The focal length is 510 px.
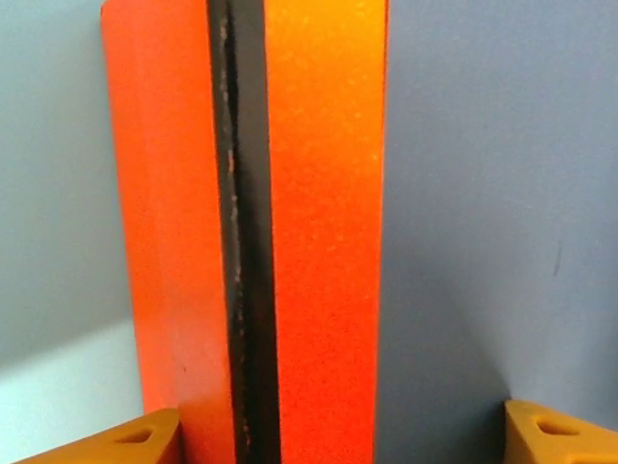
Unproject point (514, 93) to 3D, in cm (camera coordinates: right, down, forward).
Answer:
(2.9, -1.9, 7.0)

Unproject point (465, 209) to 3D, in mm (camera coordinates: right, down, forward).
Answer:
(22, -3, 69)

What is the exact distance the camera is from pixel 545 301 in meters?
0.084

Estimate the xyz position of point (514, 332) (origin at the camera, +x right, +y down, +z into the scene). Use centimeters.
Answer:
(3.4, 1.7, 8.1)

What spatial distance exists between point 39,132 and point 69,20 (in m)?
0.023

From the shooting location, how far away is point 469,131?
0.219 feet

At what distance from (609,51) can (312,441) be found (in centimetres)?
7.6

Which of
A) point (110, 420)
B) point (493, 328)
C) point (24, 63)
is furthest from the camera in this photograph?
point (110, 420)

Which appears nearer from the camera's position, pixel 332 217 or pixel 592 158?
pixel 332 217

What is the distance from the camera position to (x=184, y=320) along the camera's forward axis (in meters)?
0.071

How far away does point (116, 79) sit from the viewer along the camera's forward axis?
3.93 inches

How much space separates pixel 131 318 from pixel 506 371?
83mm

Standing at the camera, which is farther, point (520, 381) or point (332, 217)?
point (520, 381)

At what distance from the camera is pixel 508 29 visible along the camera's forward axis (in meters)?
0.067

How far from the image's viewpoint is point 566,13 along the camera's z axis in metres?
0.073

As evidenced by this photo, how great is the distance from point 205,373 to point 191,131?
3.1 cm

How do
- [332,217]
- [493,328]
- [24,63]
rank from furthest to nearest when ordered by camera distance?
1. [24,63]
2. [493,328]
3. [332,217]

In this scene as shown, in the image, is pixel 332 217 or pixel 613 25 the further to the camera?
pixel 613 25

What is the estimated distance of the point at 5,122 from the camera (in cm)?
10.0

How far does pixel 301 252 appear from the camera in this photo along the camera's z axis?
5.6cm

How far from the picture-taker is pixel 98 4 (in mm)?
104

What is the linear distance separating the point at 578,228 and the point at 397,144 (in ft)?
0.148

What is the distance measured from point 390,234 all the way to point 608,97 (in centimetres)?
5.1
